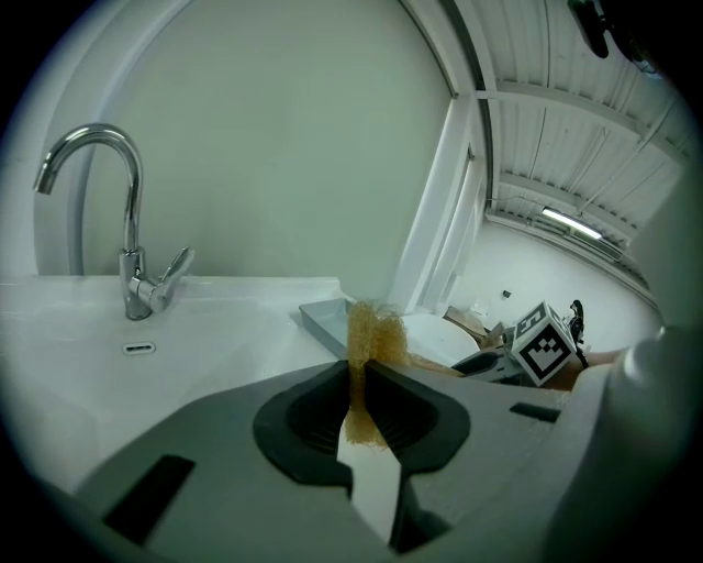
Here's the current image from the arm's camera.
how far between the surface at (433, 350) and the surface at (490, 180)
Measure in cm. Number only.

341.1

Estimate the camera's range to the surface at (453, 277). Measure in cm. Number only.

259.7

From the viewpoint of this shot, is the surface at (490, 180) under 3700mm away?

Yep

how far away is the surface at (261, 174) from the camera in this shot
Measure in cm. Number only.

38.0

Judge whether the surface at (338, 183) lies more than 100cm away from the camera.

Nope

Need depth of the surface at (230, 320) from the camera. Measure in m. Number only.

0.270

